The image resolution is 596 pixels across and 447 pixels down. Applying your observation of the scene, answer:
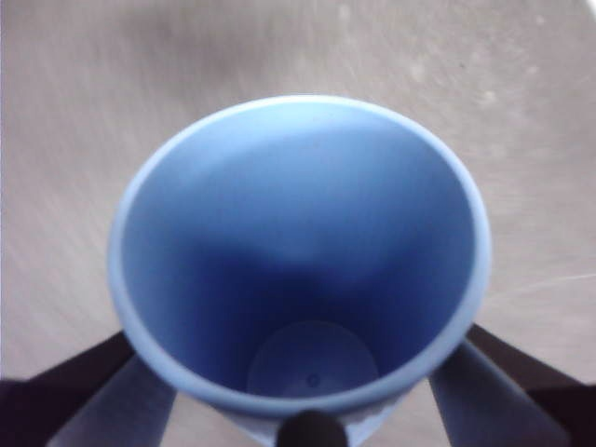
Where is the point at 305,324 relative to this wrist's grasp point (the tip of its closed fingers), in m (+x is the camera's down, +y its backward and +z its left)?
(0.014, -0.030, 0.000)

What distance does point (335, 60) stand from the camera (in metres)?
0.297

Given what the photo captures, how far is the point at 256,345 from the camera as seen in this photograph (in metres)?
0.155

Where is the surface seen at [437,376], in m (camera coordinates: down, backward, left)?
(0.041, -0.113, -0.035)

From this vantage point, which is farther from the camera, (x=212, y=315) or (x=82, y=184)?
(x=82, y=184)

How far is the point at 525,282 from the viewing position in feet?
1.156

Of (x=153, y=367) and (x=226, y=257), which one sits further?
(x=226, y=257)

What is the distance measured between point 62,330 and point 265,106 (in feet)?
0.491

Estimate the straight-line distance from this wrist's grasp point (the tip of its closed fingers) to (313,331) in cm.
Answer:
3.2

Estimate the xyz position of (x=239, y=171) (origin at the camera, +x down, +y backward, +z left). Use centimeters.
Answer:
(-1.3, -10.9, 1.7)

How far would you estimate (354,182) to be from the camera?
0.375ft

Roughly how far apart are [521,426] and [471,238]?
0.121 feet

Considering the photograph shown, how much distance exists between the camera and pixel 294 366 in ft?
0.507

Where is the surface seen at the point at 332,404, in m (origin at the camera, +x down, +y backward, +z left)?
(0.027, -0.061, -0.004)

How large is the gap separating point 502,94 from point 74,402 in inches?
16.27

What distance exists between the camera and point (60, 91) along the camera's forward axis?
20.4cm

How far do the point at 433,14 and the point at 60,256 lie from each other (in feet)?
1.116

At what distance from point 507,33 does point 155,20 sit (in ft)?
1.116

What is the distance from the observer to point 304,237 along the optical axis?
0.134 m

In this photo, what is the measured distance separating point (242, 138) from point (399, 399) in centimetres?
6.8

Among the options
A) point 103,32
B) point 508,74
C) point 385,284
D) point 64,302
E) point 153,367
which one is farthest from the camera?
point 508,74

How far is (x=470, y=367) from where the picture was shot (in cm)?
9.6

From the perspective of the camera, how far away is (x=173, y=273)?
99mm

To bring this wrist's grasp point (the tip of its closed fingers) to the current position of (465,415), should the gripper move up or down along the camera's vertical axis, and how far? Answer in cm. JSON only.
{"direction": "down", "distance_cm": 2.0}

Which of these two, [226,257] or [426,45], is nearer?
[226,257]

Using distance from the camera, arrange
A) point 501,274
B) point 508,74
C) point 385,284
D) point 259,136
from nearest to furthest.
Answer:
1. point 259,136
2. point 385,284
3. point 501,274
4. point 508,74

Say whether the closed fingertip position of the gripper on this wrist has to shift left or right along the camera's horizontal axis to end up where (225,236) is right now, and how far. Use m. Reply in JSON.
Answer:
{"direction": "left", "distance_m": 0.022}
